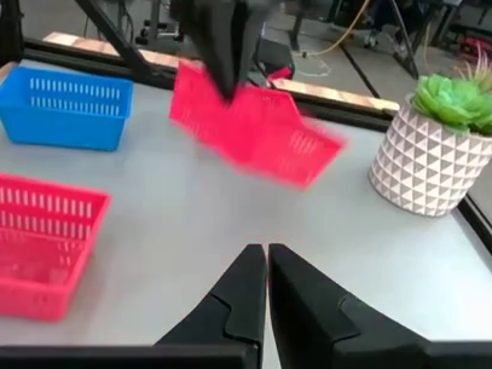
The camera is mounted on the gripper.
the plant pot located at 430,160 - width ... 12.0 centimetres.
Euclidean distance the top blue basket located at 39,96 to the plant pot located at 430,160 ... 51.3 centimetres.
